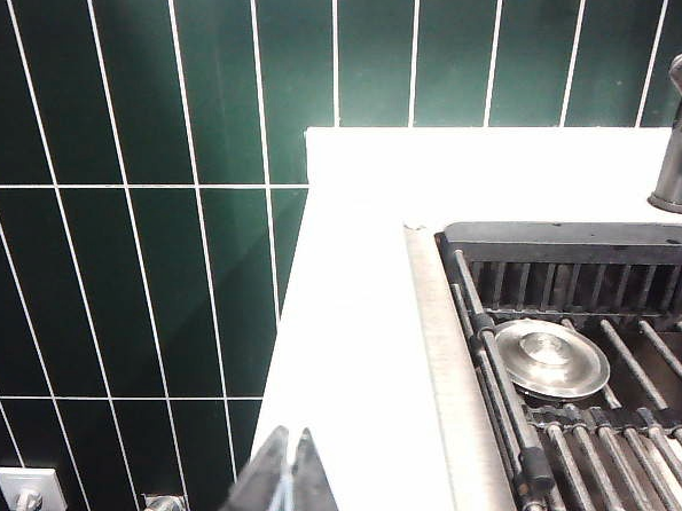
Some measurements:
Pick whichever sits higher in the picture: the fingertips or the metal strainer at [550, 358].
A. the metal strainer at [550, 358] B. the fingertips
A.
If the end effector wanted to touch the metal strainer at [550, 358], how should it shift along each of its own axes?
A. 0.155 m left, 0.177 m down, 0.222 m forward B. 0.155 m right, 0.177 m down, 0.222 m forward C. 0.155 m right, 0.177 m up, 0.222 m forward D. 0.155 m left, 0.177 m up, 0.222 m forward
B.
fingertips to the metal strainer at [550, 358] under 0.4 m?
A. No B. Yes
B.
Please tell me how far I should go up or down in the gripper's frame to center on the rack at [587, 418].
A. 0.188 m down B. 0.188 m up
A.
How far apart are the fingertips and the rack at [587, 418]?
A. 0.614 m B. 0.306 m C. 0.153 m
B.
